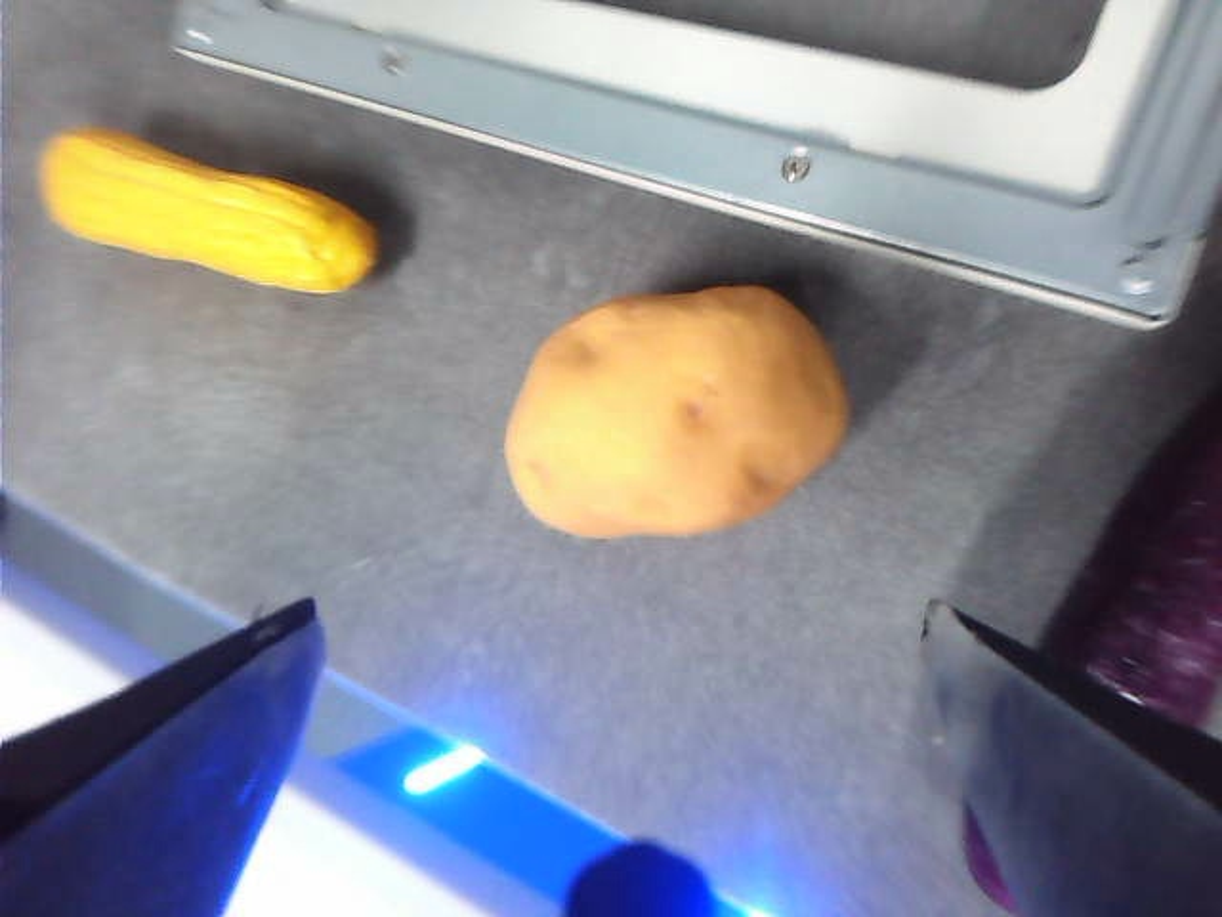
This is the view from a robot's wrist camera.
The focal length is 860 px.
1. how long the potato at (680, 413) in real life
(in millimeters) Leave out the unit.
88
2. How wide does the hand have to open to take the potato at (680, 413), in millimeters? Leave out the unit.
59
